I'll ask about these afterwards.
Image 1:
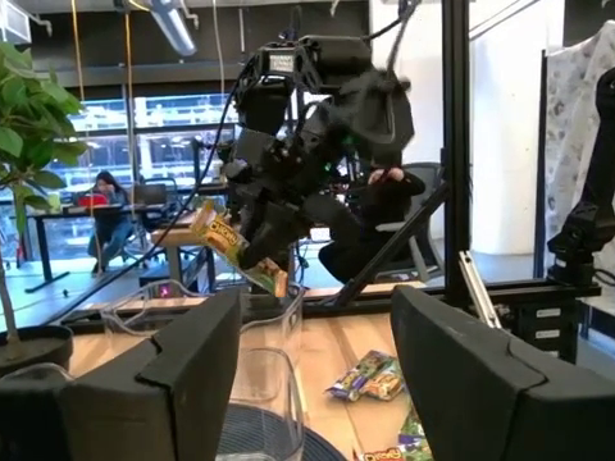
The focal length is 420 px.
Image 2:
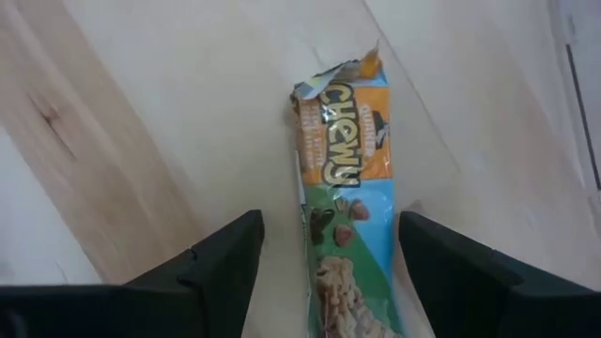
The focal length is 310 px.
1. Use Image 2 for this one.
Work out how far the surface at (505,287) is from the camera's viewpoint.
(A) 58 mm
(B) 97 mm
(A) 58 mm
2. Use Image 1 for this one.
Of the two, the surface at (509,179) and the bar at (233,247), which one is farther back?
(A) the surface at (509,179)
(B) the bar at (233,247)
(A) the surface at (509,179)
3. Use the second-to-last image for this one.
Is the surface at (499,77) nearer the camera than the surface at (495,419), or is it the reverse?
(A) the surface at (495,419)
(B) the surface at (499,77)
(A) the surface at (495,419)
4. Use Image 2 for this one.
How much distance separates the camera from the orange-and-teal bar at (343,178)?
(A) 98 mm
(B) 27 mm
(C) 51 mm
(A) 98 mm
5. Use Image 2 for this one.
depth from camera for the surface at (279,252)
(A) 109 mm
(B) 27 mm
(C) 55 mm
(A) 109 mm
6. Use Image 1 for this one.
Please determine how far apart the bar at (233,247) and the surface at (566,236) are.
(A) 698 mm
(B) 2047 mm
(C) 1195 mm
(A) 698 mm
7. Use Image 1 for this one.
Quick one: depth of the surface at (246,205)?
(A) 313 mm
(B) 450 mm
(B) 450 mm
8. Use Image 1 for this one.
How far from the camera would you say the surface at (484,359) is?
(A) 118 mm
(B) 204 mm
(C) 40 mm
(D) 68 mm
(D) 68 mm
